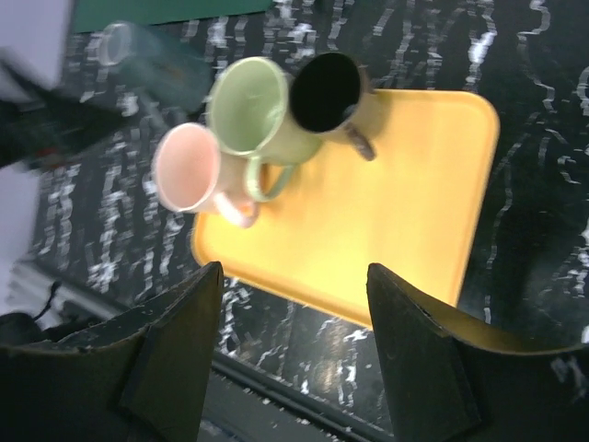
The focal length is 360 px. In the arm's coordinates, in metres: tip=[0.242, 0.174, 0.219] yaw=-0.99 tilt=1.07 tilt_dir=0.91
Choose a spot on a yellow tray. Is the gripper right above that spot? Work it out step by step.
Yellow tray: pixel (399, 211)
Going straight down, the gripper lands at: (412, 265)
Error right in the image ≈ -0.010 m
Error up in the image ≈ 0.051 m
Image right, in the arm's axes = (cos(yaw), sin(yaw)) = (cos(-0.99), sin(-0.99)) = (0.549, -0.836)
Image up, in the arm's axes = (-sin(yaw), cos(yaw)) = (0.836, 0.549)
Move = error right · image right + error up · image up = -0.010 · (0.549, -0.836) + 0.051 · (0.836, 0.549) = (0.037, 0.036) m
Goal = tip + move = (0.242, 0.174) + (0.037, 0.036) = (0.279, 0.210) m
Length of the move = √(0.037² + 0.036²) = 0.052 m
Lined up (within 0.02 m)? 0.052 ≥ 0.02, so no
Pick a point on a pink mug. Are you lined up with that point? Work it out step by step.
Pink mug: pixel (199, 179)
Going straight down, the gripper lands at: (412, 265)
Error right in the image ≈ -0.220 m
Error up in the image ≈ 0.099 m
Image right, in the arm's axes = (cos(yaw), sin(yaw)) = (cos(-0.99), sin(-0.99)) = (0.549, -0.836)
Image up, in the arm's axes = (-sin(yaw), cos(yaw)) = (0.836, 0.549)
Move = error right · image right + error up · image up = -0.220 · (0.549, -0.836) + 0.099 · (0.836, 0.549) = (-0.038, 0.238) m
Goal = tip + move = (0.242, 0.174) + (-0.038, 0.238) = (0.204, 0.412) m
Length of the move = √((-0.038)² + 0.238²) = 0.241 m
Lined up (within 0.02 m)? 0.241 ≥ 0.02, so no
